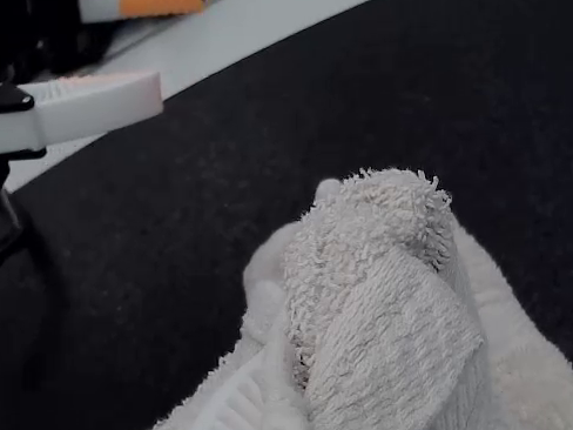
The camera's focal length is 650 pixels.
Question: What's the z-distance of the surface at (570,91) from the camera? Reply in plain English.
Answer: The estimated depth of the surface at (570,91) from the camera is 30 centimetres.

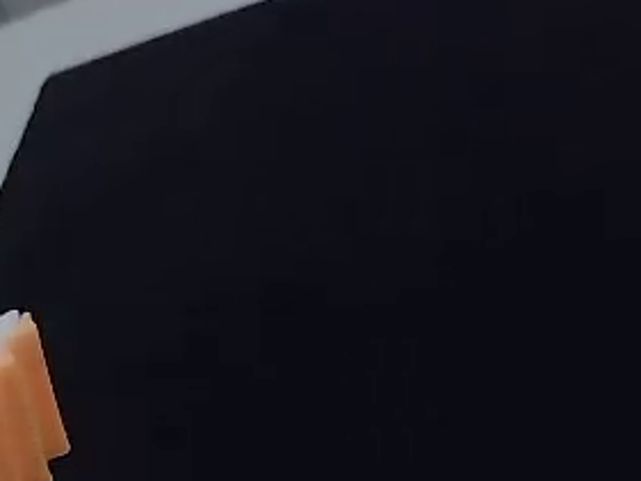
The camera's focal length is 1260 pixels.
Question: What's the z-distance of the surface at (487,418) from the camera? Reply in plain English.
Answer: The estimated depth of the surface at (487,418) from the camera is 42 centimetres.

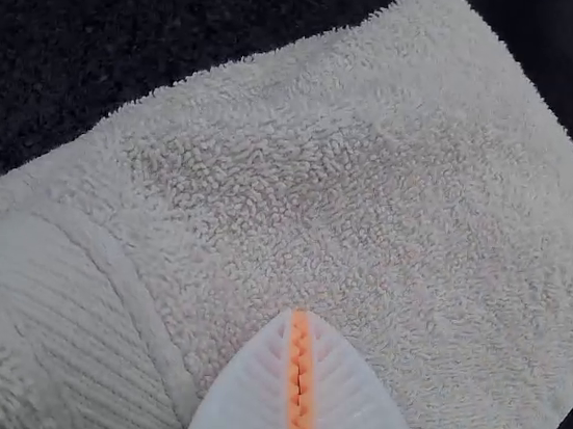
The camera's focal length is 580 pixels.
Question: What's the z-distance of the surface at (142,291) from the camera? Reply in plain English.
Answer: The estimated depth of the surface at (142,291) from the camera is 12 centimetres.

